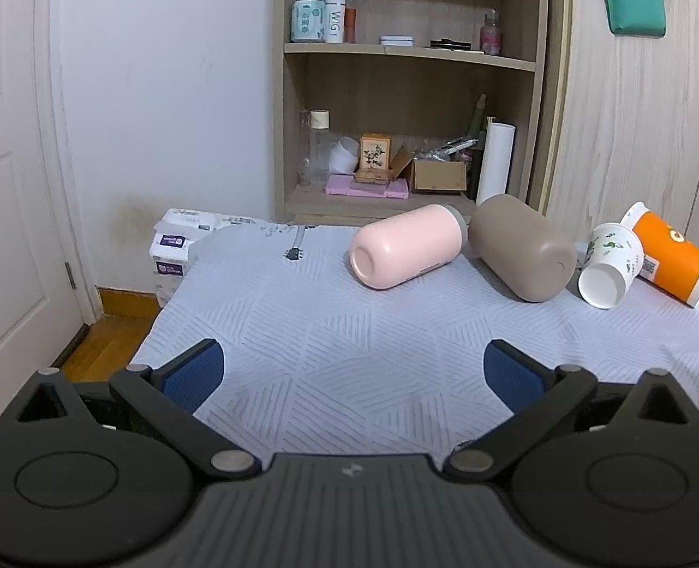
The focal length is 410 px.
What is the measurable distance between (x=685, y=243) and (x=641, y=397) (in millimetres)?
435

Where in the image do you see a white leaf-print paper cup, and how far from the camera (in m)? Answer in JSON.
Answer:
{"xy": [609, 271], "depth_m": 0.336}

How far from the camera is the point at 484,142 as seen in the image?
82.8cm

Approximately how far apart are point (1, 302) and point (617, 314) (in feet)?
4.65

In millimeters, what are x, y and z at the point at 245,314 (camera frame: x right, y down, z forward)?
(-86, 26, 330)

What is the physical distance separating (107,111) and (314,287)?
108.5 cm

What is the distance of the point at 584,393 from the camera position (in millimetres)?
80

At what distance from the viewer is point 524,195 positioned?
737 mm

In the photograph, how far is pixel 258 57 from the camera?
924 millimetres

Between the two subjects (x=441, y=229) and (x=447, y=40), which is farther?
(x=447, y=40)

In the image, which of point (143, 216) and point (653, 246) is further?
point (143, 216)

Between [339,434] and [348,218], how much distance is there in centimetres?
57.0

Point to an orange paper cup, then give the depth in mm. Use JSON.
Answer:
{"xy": [672, 261], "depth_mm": 356}

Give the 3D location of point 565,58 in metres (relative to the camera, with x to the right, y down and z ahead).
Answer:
(0.369, -0.374, 0.542)

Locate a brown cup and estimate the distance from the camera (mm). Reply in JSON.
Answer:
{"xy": [522, 255], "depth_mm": 339}

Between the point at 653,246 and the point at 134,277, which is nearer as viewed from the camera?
the point at 653,246

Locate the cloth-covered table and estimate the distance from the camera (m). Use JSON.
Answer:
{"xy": [345, 359], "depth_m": 0.291}

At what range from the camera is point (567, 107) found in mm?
579

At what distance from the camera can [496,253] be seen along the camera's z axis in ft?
1.21

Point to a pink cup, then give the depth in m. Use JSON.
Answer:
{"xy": [407, 253], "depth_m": 0.359}

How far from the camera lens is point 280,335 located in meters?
0.31

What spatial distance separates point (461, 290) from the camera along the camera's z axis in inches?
14.85
